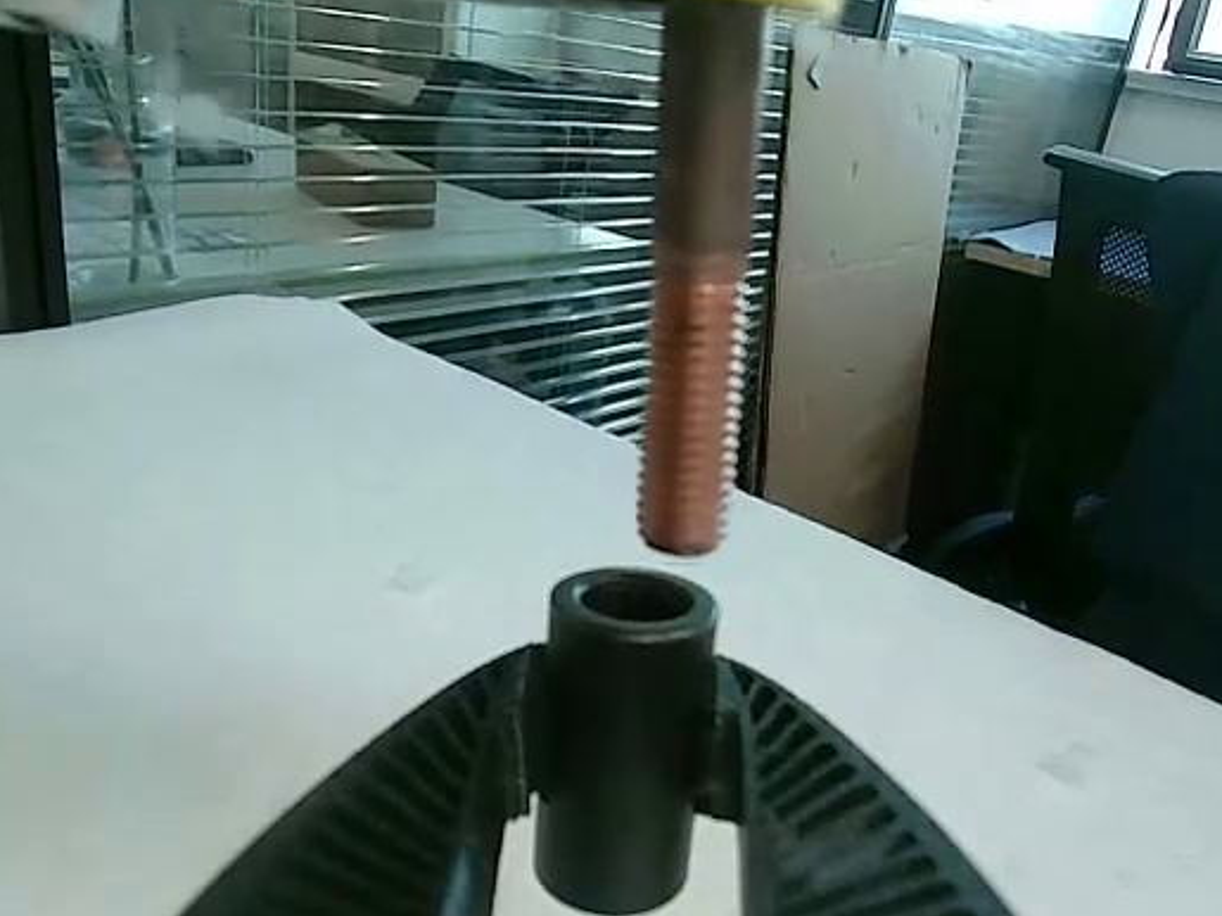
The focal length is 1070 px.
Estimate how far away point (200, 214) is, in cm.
73.6
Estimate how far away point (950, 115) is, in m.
1.317
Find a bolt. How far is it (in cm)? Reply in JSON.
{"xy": [682, 293], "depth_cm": 10.8}
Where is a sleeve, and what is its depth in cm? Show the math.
Position in the image: (629, 732)
Edge pixels: (602, 915), (633, 568)
Size in pixels = sqrt((633 - 602)**2 + (915 - 568)**2) = 348 px
True size ~ 4.3 cm
Depth = focal length * true size / size in pixels = 1070 * 4.3 / 348 = 13.2 cm
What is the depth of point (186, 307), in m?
0.676
